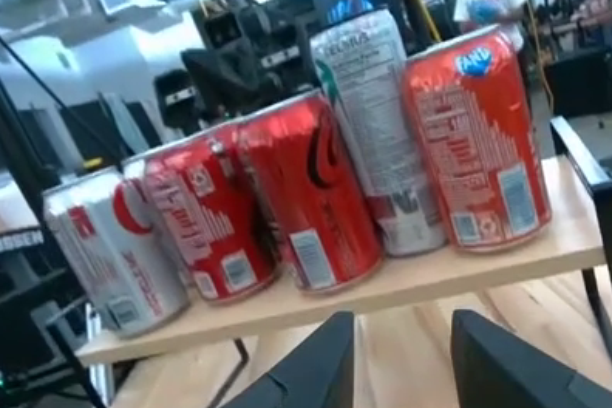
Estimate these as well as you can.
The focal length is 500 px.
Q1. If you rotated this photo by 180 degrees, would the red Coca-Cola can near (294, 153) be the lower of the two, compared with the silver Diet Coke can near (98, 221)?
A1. Yes

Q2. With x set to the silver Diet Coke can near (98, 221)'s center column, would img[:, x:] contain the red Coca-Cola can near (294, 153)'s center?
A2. Yes

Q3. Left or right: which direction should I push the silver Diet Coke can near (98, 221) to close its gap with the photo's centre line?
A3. Right

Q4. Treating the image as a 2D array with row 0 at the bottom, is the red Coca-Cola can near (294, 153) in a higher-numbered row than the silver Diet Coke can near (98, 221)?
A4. Yes

